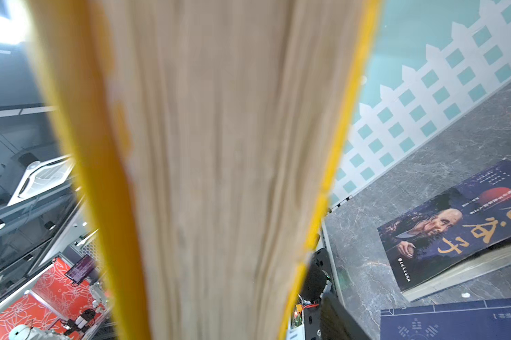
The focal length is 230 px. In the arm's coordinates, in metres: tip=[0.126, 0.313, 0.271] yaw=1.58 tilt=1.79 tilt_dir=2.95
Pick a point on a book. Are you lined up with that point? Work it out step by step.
Book: pixel (472, 230)
Spot straight below the gripper: below the picture
Offset right in the picture ≈ 0.185 m
Offset up in the picture ≈ 0.196 m
Picture right, in the arm's axes = (cos(yaw), sin(yaw)) = (cos(1.58), sin(1.58)) = (-0.009, 1.000)
Picture up, in the arm's axes = (-sin(yaw), cos(yaw)) = (-1.000, -0.009)
Move = offset right * picture right + offset up * picture up = 0.185 * (-0.009, 1.000) + 0.196 * (-1.000, -0.009) = (-0.198, 0.183) m
Target = tip + move = (0.126, 0.313) + (-0.198, 0.183) = (-0.072, 0.496) m
Length of the move = sqrt((-0.198)^2 + 0.183^2) = 0.270 m
Lined up (within 0.02 m)? 0.270 >= 0.02, so no
